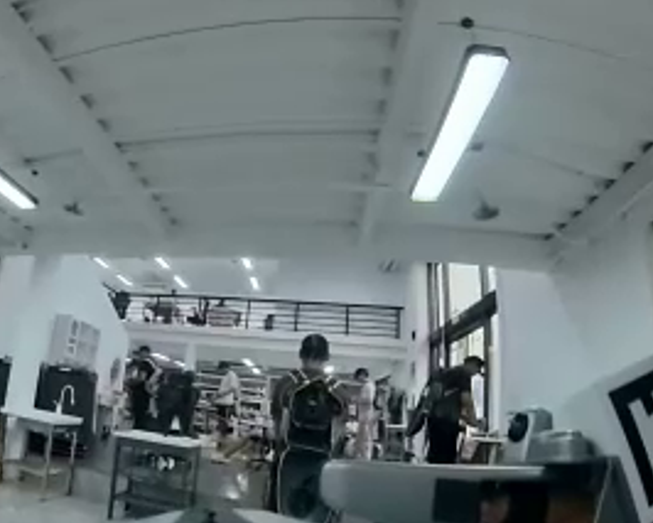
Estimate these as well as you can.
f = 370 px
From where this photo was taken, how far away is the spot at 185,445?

Depth: 262.8 centimetres.

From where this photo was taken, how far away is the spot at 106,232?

Depth: 350.7 centimetres.

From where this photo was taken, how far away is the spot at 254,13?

Depth: 166.1 centimetres.

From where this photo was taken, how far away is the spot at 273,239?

Depth: 370.5 centimetres.

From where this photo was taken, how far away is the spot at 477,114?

Depth: 183.8 centimetres.

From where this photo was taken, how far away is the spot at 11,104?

Depth: 183.9 centimetres.

